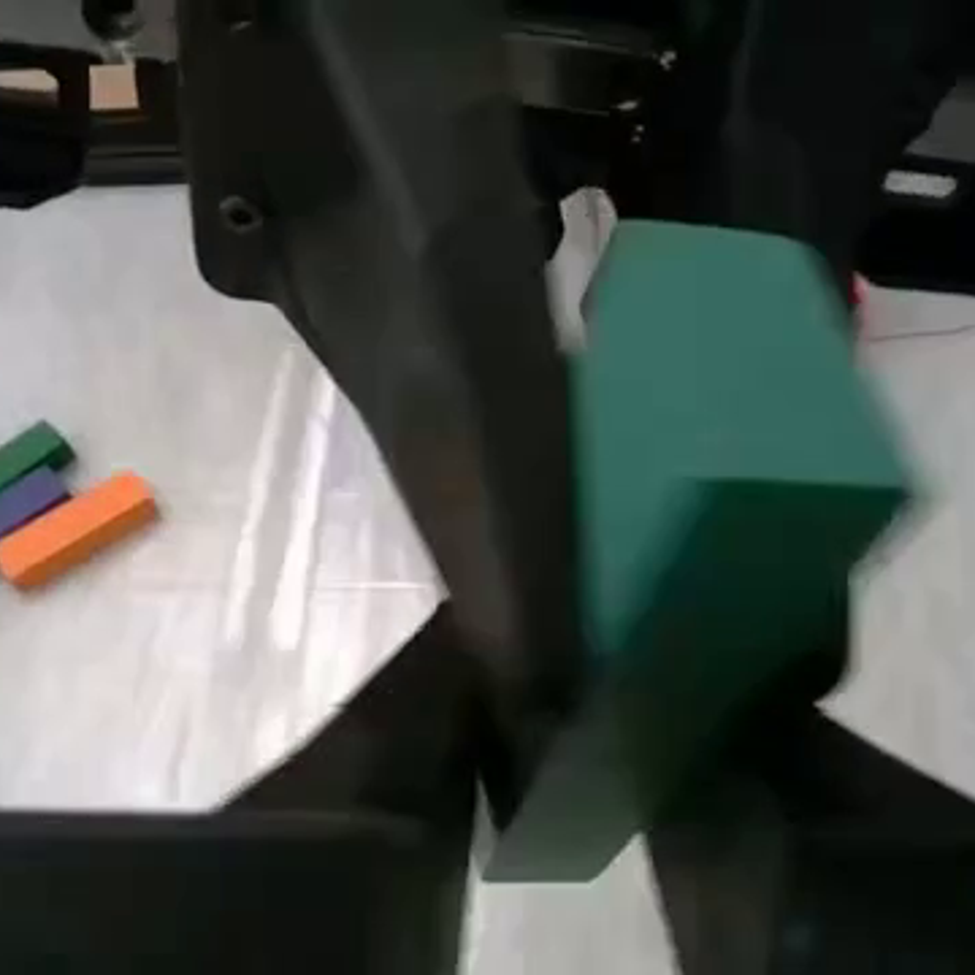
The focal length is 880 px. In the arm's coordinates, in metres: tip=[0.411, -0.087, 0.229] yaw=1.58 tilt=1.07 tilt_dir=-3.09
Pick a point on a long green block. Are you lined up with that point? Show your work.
Long green block: pixel (721, 475)
Spot straight below the gripper: (524, 648)
Offset right in the image ≈ 0.010 m
Offset up in the image ≈ -0.022 m (measured in the arm's xy plane; from this camera angle, the point appears above the landing spot)
Image right, in the arm's axes = (cos(yaw), sin(yaw)) = (cos(1.58), sin(1.58)) = (-0.009, 1.000)
Image up, in the arm's axes = (-sin(yaw), cos(yaw)) = (-1.000, -0.009)
Move = offset right * image right + offset up * image up = 0.010 * (-0.009, 1.000) + (-0.022) * (-1.000, -0.009) = (0.022, 0.010) m
Target = tip + move = (0.411, -0.087) + (0.022, 0.010) = (0.433, -0.077) m
Length of the move = sqrt(0.022^2 + 0.010^2) = 0.024 m
Lined up (within 0.02 m)? 0.024 >= 0.02, so no
